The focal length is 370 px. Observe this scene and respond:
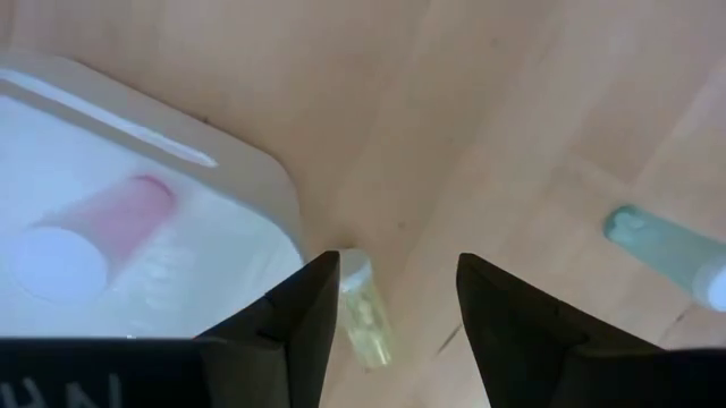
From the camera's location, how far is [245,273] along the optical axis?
185mm

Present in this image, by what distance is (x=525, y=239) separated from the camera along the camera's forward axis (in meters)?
0.198

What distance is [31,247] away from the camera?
0.107m

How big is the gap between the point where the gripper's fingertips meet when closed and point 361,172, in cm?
7.4

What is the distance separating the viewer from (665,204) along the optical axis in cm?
20.0

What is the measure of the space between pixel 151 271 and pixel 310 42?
5.19 inches

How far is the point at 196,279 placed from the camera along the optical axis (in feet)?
0.600

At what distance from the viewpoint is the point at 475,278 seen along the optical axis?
0.087 m

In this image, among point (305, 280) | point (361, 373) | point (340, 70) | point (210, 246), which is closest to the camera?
point (305, 280)

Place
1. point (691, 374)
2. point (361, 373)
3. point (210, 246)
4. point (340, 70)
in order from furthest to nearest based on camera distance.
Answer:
point (361, 373) → point (210, 246) → point (340, 70) → point (691, 374)

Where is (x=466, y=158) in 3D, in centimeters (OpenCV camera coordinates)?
(4.9, -2.4, 17.7)

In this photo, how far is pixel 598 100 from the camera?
0.572 ft

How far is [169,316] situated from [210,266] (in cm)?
3.7

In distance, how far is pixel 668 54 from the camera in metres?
0.170

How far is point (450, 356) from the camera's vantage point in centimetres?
22.1

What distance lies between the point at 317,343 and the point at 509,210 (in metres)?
0.142

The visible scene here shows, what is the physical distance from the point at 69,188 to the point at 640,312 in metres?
0.317

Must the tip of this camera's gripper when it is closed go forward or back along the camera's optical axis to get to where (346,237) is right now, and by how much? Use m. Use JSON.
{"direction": "forward", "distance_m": 0.075}

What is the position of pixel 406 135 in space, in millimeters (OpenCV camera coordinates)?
(19, -33, 170)

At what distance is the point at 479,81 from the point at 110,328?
0.718ft

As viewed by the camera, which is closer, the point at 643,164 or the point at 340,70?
the point at 340,70

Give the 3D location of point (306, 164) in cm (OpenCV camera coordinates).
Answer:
(-2.7, -2.0, 16.9)

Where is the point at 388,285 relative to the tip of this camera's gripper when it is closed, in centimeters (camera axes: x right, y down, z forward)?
(0.2, 2.3, 8.8)

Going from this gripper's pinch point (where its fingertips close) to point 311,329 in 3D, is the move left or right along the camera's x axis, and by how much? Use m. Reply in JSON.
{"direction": "left", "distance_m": 0.021}

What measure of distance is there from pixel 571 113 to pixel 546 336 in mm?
150

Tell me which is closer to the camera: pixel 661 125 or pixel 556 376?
pixel 556 376
